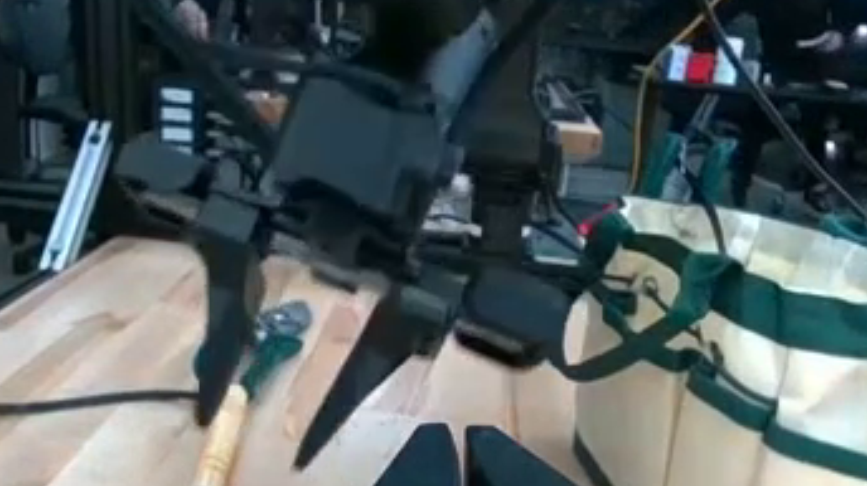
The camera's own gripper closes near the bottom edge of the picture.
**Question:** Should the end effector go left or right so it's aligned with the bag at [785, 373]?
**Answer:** Relative to my fingers, the bag is on my right.

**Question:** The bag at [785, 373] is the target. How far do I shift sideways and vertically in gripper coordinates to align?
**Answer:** To line the gripper up with the bag at [785, 373] in its own frame, it should move 134 mm to the right and 66 mm down.

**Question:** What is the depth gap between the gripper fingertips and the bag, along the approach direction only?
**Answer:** Measured along the approach axis, the fingertips are short of the bag by 185 mm.

